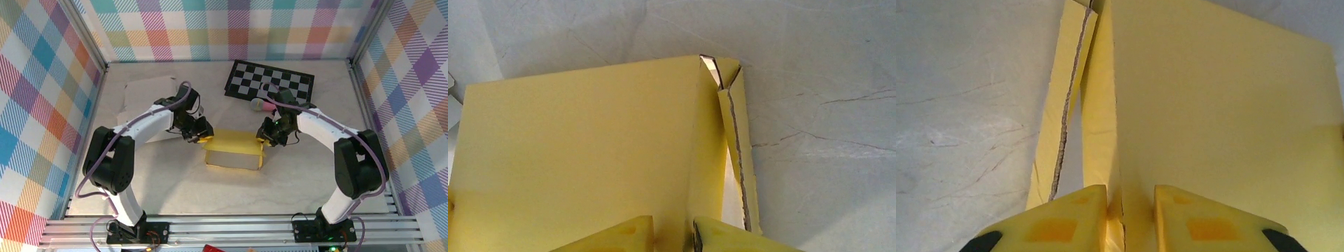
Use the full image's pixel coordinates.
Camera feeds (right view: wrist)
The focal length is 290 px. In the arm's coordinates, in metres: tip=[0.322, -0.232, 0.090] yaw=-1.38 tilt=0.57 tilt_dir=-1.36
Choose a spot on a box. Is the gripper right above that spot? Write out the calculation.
Box: pixel (1214, 97)
Going straight down, the gripper lands at: (1131, 200)
Error right in the image ≈ 0.052 m
Error up in the image ≈ 0.016 m
Image right, in the arm's axes = (cos(yaw), sin(yaw)) = (cos(-1.38), sin(-1.38)) = (0.190, -0.982)
Image up, in the arm's axes = (-sin(yaw), cos(yaw)) = (0.982, 0.190)
Move = error right · image right + error up · image up = 0.052 · (0.190, -0.982) + 0.016 · (0.982, 0.190) = (0.026, -0.048) m
Target = tip + move = (0.322, -0.232) + (0.026, -0.048) = (0.348, -0.280) m
Length of the move = √(0.026² + (-0.048)²) = 0.055 m
Lined up (within 0.02 m)? 0.055 ≥ 0.02, so no
